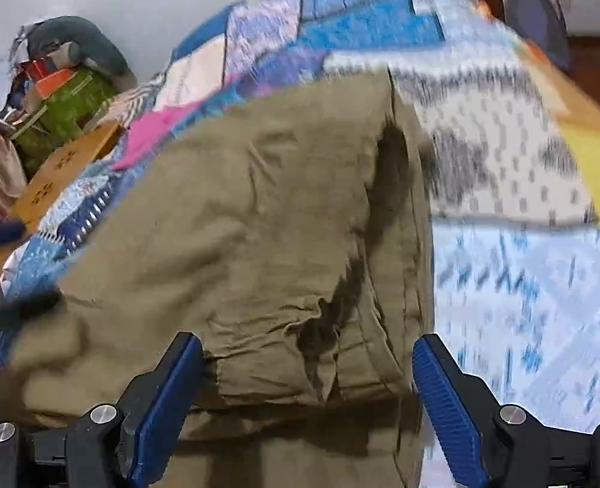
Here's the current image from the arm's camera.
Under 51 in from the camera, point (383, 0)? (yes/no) yes
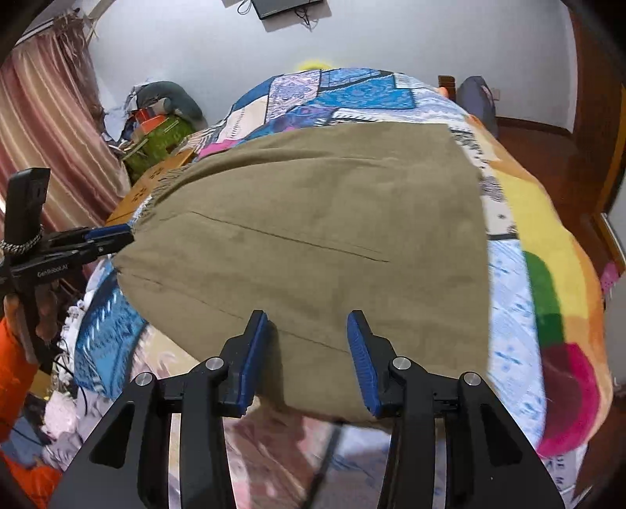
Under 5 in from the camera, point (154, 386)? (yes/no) yes
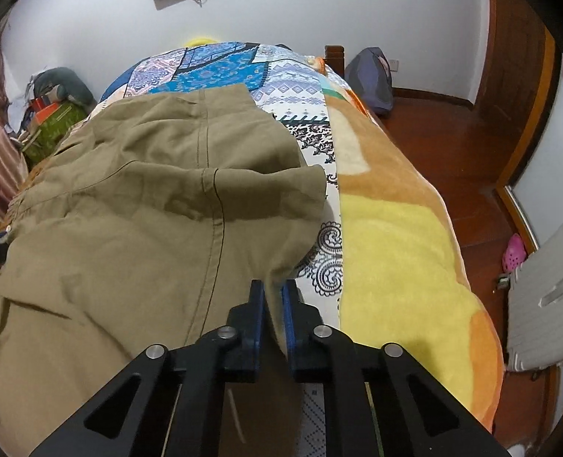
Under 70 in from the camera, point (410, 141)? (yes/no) yes
